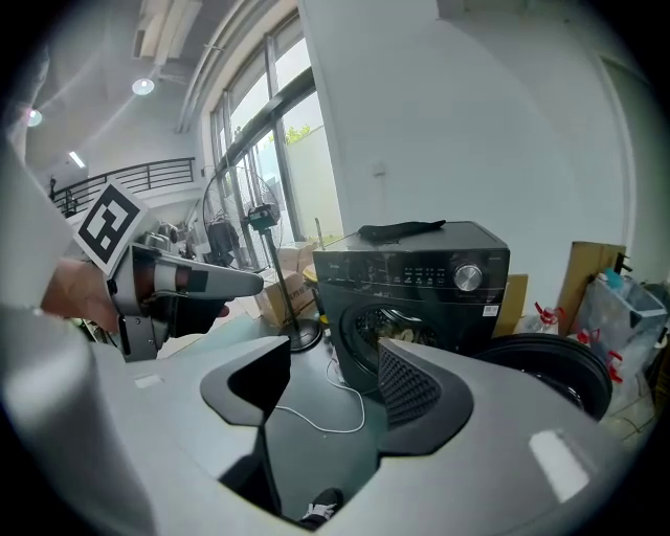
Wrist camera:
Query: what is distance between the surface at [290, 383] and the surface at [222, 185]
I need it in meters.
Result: 4.065 m
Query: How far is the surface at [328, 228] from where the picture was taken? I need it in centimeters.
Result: 176.5 cm
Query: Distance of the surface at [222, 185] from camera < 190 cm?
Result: No
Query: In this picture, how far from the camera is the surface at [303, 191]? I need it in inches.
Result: 71.1 in
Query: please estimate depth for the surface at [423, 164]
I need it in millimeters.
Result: 811 mm
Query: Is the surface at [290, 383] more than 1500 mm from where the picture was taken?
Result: No
